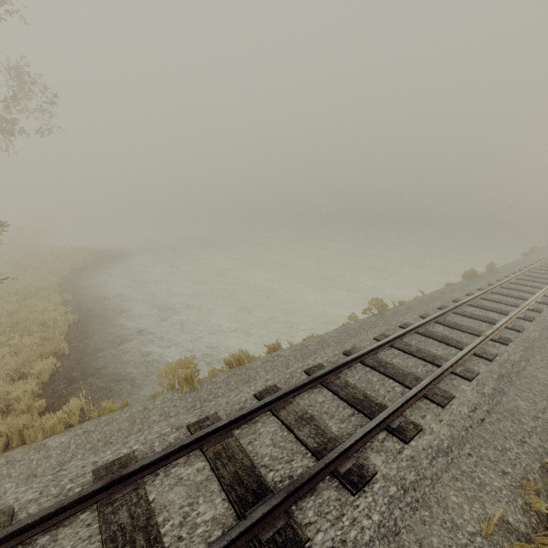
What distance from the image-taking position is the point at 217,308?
41.9 feet

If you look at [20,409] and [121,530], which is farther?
[20,409]

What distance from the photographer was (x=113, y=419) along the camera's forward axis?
17.1ft

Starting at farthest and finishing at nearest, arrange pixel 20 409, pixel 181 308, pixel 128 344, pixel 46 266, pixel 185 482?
pixel 46 266 → pixel 181 308 → pixel 128 344 → pixel 20 409 → pixel 185 482

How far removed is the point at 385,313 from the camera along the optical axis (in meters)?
10.5

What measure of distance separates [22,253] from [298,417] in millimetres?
26435

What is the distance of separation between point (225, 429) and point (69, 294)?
13.0m

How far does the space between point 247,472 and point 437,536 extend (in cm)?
255

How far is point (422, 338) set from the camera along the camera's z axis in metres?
8.24

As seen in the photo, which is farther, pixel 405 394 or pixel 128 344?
pixel 128 344

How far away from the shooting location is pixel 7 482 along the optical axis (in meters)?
4.01

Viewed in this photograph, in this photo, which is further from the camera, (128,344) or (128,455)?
(128,344)

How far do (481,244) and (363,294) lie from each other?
31.0 metres

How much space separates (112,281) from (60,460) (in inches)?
537

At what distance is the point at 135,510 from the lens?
137 inches

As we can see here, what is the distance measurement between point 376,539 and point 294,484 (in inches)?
44.0

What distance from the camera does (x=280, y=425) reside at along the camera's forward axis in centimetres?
493

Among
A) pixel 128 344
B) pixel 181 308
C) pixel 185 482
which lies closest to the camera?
pixel 185 482

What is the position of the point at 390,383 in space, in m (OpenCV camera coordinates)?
(2.62, 2.45, 6.15)

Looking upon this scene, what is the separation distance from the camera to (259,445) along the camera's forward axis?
4508 mm
